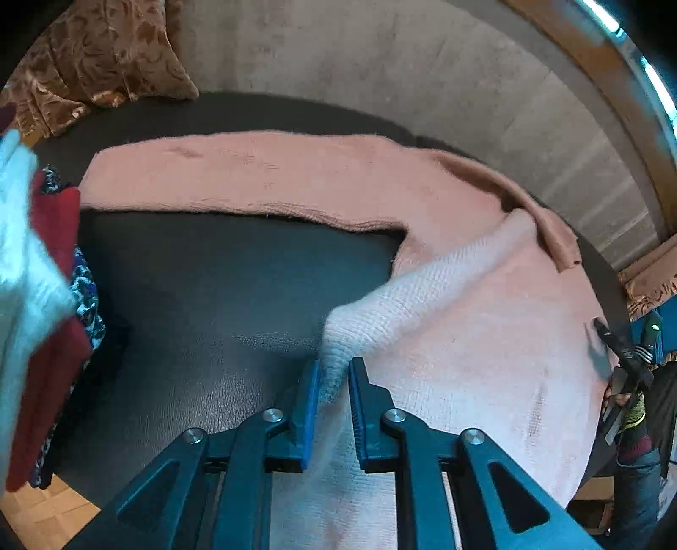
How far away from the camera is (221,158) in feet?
0.765

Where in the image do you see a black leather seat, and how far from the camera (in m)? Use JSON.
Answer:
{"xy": [220, 296], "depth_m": 0.182}

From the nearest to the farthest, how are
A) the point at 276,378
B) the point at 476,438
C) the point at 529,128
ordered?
the point at 476,438 → the point at 276,378 → the point at 529,128

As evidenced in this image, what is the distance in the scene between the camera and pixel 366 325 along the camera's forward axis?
140 mm

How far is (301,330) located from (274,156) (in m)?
0.184

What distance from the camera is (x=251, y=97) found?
0.992ft

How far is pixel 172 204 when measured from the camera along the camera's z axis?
200mm

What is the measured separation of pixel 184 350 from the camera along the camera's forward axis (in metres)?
0.160

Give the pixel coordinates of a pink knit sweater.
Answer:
[466, 322]

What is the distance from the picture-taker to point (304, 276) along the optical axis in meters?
0.201

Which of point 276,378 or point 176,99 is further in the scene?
point 176,99

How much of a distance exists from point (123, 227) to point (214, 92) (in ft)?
0.950

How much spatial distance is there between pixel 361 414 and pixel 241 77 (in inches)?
17.60

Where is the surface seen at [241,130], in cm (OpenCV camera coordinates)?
(-11.6, -19.8, 26.3)

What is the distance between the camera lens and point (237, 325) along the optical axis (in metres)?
0.176

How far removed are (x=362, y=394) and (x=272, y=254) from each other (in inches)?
5.72

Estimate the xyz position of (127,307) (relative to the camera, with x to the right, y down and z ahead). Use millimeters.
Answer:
(-165, 14, 158)

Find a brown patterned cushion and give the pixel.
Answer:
[97,59]

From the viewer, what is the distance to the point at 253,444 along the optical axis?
62 millimetres

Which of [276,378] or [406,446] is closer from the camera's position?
[406,446]
